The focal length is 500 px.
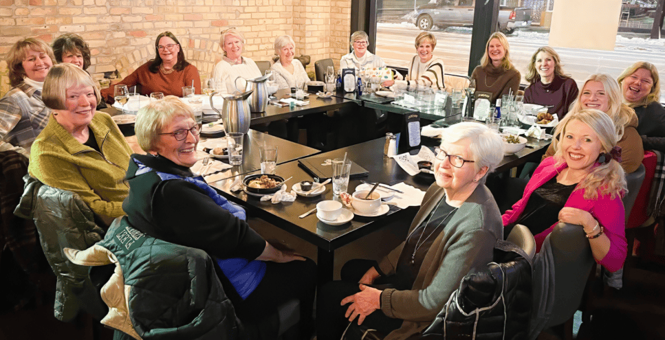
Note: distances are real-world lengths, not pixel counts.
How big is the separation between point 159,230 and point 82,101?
88 centimetres

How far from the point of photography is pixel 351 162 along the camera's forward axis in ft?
8.73

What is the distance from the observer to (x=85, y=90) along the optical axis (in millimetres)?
2160

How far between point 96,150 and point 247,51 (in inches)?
160

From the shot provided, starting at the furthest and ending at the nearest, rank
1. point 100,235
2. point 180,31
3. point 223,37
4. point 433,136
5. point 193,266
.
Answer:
point 180,31 → point 223,37 → point 433,136 → point 100,235 → point 193,266

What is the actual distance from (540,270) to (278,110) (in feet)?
8.49

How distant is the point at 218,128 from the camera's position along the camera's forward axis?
321 centimetres

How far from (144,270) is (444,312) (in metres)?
0.89

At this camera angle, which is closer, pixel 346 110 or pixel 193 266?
pixel 193 266

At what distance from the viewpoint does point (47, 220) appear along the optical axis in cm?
181

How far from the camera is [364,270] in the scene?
2086 mm

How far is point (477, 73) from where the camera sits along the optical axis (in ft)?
14.9

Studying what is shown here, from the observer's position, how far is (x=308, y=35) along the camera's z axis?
6.47 m

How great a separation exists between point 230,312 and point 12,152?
151cm

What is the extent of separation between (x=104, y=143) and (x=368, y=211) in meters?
1.27

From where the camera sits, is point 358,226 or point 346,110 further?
point 346,110

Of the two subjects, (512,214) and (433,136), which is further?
(433,136)

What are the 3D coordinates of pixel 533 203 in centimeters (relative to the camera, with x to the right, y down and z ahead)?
(88, 15, 216)

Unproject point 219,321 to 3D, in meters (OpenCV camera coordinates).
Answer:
(-0.35, 0.47, 1.54)

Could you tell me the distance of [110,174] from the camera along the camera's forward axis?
2108mm

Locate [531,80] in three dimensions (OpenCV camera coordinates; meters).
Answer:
(1.65, -0.74, 4.08)

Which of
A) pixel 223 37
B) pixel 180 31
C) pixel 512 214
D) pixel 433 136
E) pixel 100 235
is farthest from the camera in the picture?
pixel 180 31

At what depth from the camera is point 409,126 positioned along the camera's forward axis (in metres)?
2.82
